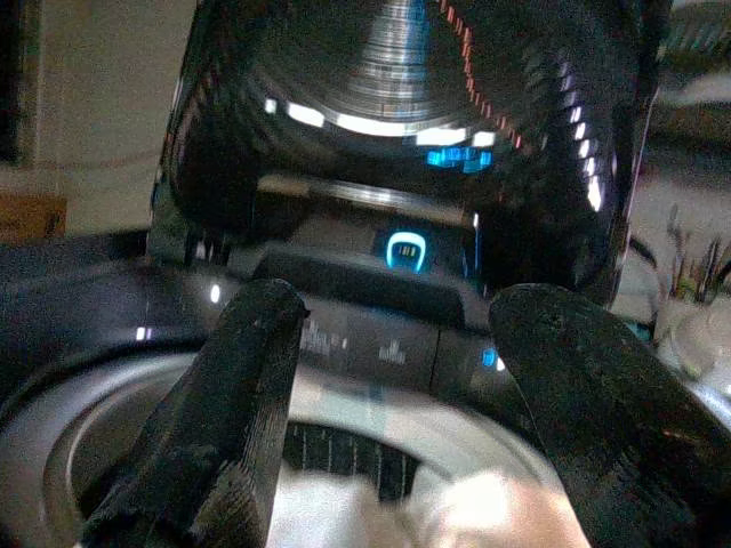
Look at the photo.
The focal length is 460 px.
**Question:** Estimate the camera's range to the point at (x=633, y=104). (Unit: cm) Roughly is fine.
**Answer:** about 41 cm

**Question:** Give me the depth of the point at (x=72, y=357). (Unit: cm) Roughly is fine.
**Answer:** about 42 cm

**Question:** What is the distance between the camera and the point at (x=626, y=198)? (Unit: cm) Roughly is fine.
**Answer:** about 41 cm

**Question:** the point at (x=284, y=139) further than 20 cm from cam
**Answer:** yes

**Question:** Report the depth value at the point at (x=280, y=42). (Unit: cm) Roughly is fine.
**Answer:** about 48 cm

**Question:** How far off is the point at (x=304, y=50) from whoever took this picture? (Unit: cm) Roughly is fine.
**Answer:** about 48 cm

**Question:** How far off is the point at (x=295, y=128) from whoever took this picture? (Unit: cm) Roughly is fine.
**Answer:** about 47 cm

